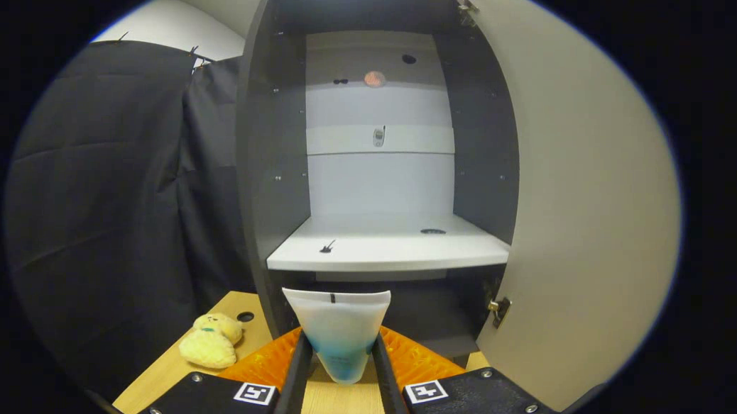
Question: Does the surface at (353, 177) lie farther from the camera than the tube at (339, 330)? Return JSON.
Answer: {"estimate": true}

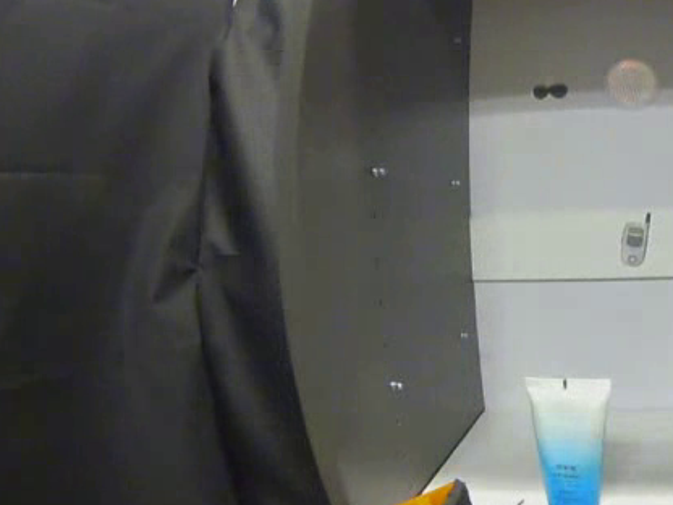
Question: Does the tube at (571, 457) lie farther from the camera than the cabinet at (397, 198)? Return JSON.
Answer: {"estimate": false}

